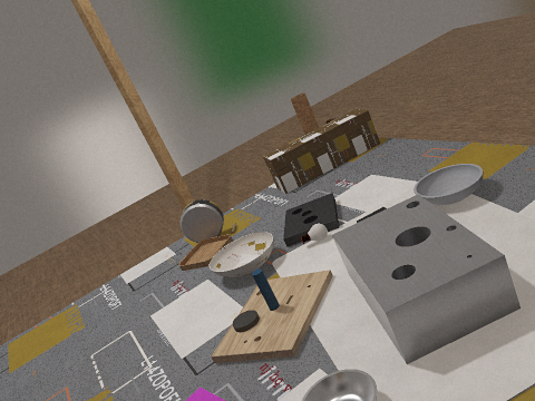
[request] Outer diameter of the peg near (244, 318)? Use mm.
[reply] ~37 millimeters
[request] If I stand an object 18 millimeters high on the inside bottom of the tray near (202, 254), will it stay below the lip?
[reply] No
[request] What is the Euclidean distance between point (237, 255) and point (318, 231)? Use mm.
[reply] ~162 millimeters
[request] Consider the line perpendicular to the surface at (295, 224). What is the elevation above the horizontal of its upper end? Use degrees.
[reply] ~90 degrees
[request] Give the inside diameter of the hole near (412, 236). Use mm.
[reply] ~44 millimeters
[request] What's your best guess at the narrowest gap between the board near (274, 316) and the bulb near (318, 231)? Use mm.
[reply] ~94 millimeters
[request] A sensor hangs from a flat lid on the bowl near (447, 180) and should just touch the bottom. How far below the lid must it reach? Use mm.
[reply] ~29 millimeters
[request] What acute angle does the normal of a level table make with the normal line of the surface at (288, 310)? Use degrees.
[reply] ~0 degrees
